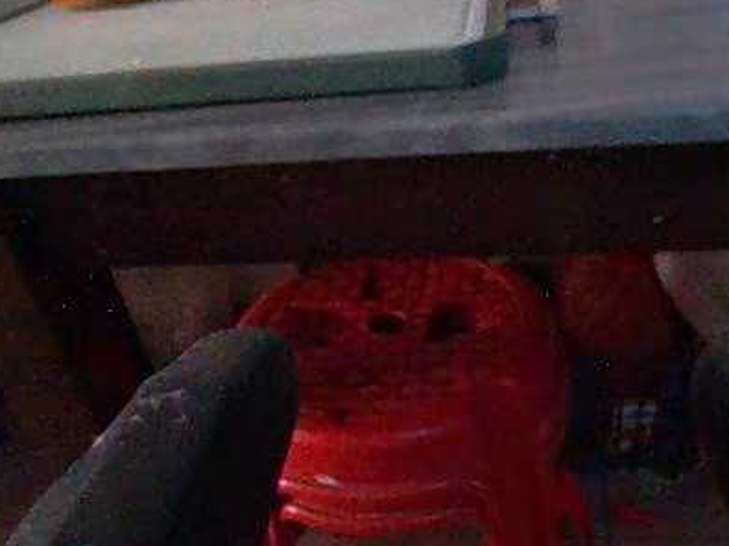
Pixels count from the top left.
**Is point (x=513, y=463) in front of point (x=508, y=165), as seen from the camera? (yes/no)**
no

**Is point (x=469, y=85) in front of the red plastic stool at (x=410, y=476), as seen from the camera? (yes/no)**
yes

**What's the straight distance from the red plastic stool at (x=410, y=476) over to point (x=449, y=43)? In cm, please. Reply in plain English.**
That's roughly 34.8 cm.

